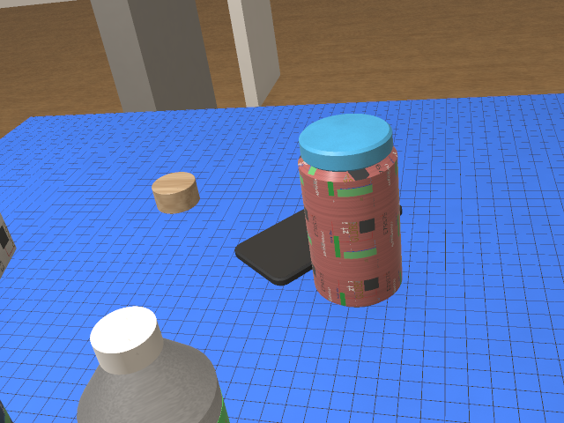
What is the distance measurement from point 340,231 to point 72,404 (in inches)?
8.81

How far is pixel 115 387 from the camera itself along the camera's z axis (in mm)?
264

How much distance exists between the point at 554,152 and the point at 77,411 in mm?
529

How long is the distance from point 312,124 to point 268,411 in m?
0.20

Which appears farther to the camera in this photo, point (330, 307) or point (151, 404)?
point (330, 307)

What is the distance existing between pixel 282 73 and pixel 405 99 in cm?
71.7

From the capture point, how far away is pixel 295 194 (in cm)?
62.1

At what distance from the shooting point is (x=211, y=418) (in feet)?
0.92

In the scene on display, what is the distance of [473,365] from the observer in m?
0.40

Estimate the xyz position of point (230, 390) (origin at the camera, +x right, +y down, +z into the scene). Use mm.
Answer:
(-35, 123, 409)

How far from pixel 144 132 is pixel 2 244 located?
0.29 m

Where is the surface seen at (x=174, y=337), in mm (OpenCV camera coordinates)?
(-83, 98, 461)

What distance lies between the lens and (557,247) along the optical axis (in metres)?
0.49

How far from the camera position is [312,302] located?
0.47 m

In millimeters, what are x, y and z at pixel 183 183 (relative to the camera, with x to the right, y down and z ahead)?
(-102, -29, 622)

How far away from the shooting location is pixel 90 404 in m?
0.27

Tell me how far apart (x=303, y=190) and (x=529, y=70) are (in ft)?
7.80

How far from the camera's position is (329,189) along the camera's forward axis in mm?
404

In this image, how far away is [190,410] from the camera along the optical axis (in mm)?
270
